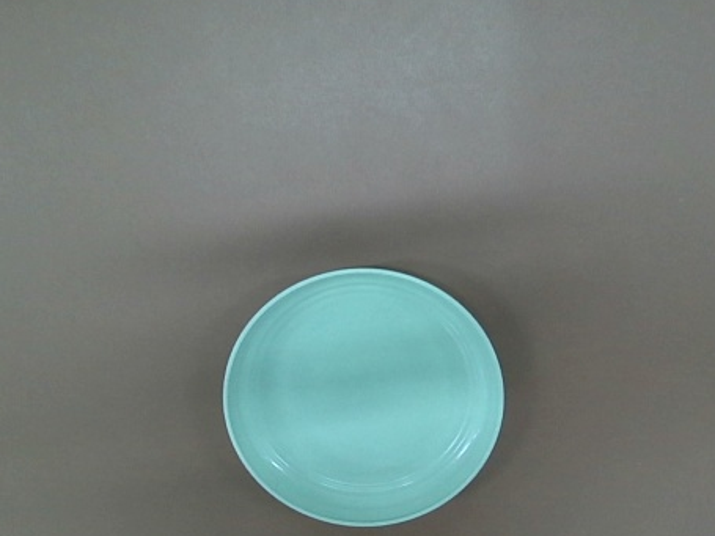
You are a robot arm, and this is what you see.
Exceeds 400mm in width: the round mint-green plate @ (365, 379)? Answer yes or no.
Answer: No.
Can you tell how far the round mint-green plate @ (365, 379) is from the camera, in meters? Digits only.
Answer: 0.446
